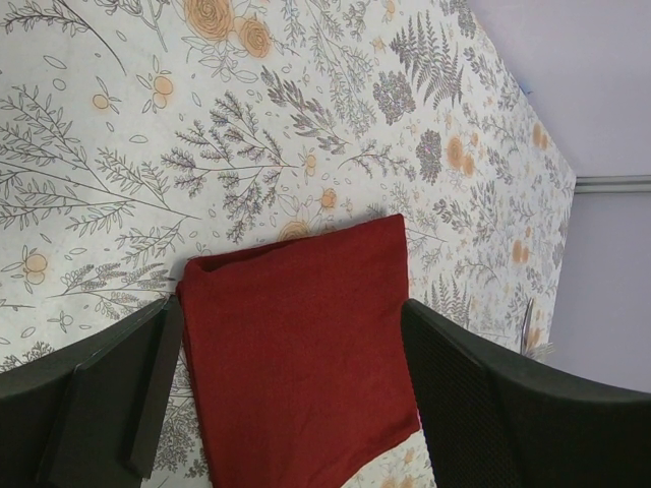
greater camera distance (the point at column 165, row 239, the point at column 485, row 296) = The point at column 485, row 296
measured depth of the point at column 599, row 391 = 72 mm
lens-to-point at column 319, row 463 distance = 393 mm
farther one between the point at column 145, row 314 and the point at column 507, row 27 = The point at column 507, row 27
